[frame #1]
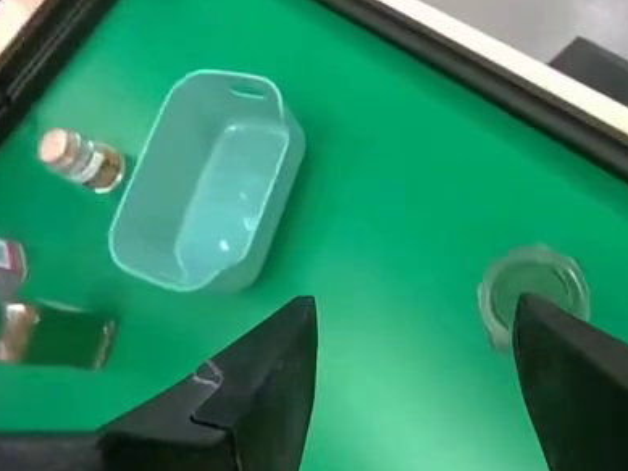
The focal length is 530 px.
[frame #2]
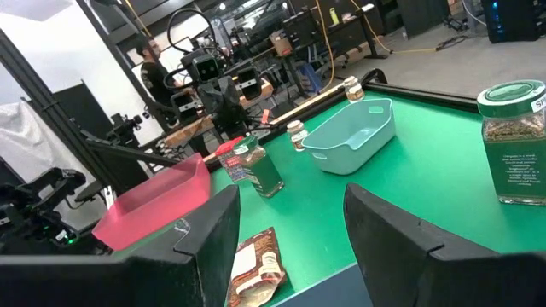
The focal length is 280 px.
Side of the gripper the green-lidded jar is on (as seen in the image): right
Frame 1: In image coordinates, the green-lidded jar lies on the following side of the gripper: left.
